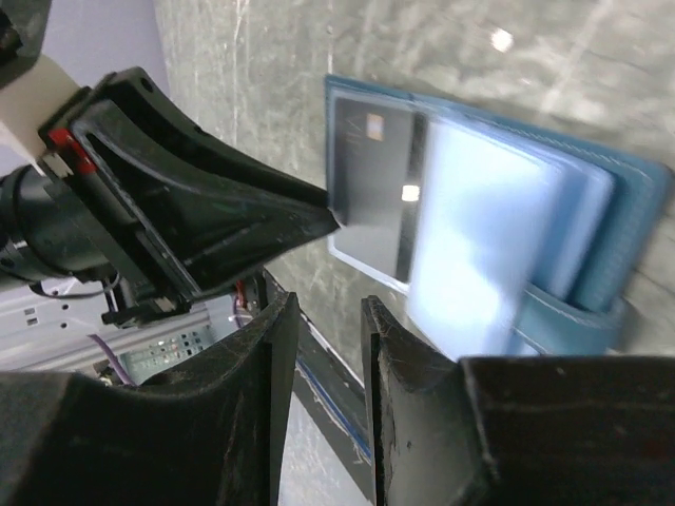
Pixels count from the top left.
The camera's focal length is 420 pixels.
Please report the distance between the lens and the point at (x=456, y=104). Roughly is fine.

around 0.16 meters

Which of the point at (x=596, y=31) and the point at (x=21, y=219) is at the front, depth-wise?

the point at (x=596, y=31)

what is distance of the point at (x=473, y=76) to the camera
Roughly is fine.

around 0.15 meters

What is the distance between the camera and the point at (x=164, y=180)? Roughly is fine.

around 0.18 meters

depth from camera for the point at (x=347, y=358)
Roughly is fine.

around 0.32 meters

What's the camera depth reading for the point at (x=208, y=405)? Roughly is fine.

around 0.05 meters

